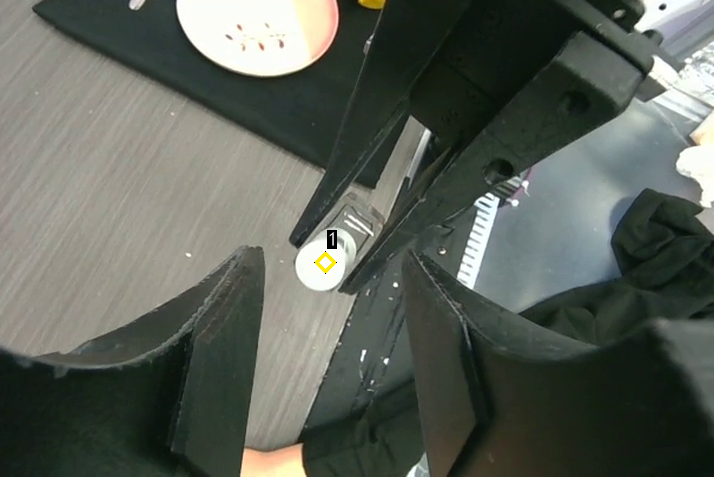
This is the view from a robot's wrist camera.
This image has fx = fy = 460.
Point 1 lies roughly 10 millimetres from the fingertips.
